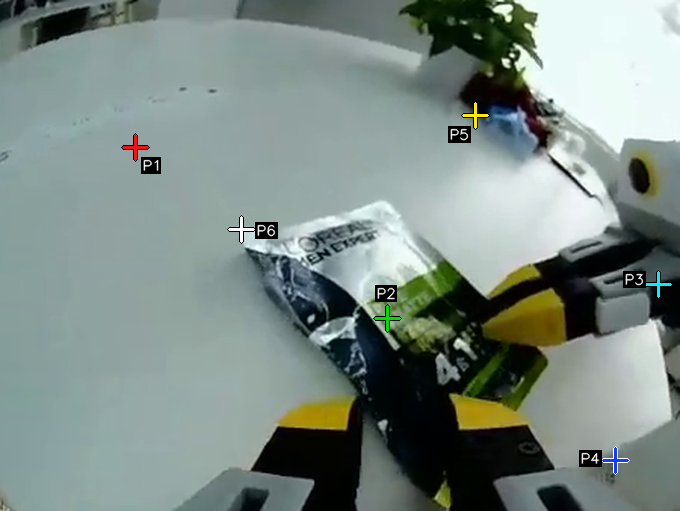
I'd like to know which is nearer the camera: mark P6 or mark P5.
mark P6
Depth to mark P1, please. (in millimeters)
191 mm
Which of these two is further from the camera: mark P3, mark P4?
mark P3
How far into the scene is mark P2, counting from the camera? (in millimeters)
156 mm
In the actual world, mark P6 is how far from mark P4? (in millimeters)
213 mm
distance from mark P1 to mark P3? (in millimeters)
341 mm
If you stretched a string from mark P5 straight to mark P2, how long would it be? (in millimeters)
659 mm
